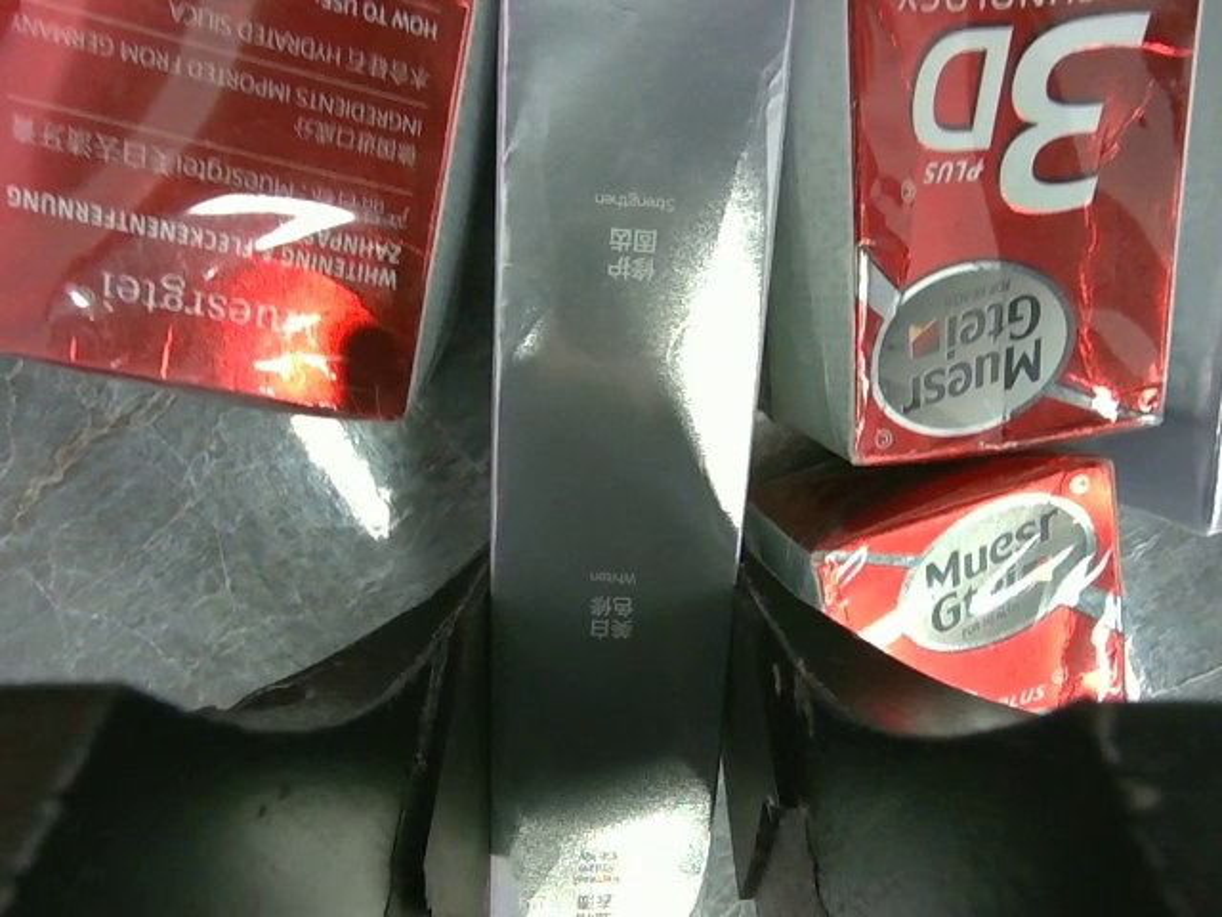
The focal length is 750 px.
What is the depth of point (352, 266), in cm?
9.9
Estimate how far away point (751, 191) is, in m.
0.099
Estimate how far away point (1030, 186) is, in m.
0.116
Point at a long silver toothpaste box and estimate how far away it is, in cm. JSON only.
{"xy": [621, 344], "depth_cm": 10.2}
